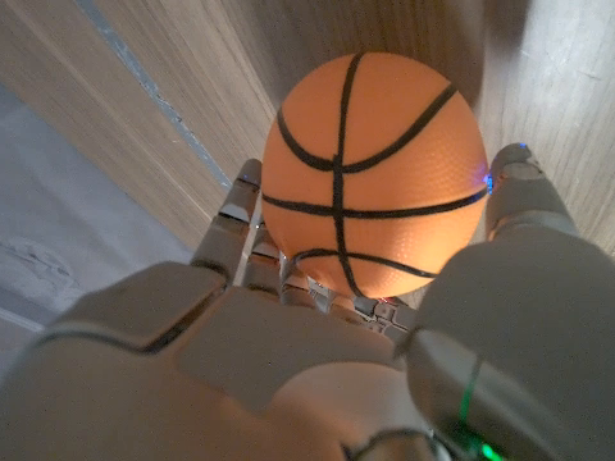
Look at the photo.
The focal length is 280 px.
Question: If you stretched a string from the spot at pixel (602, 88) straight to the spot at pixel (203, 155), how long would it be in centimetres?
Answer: They're about 31.6 centimetres apart.

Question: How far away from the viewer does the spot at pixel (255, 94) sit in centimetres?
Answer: Roughly 22.0 centimetres from the viewpoint.

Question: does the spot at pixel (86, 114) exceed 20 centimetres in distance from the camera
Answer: Yes.

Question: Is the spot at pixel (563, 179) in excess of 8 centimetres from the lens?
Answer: Yes.

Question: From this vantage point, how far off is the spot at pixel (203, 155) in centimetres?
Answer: 31.8 centimetres.

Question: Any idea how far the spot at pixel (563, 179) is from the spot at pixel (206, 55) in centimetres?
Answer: About 24.6 centimetres apart.

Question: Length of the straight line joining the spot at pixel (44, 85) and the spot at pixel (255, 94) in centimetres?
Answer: Roughly 28.3 centimetres in a straight line.

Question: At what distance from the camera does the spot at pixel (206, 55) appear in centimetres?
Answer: It's about 21.3 centimetres away.

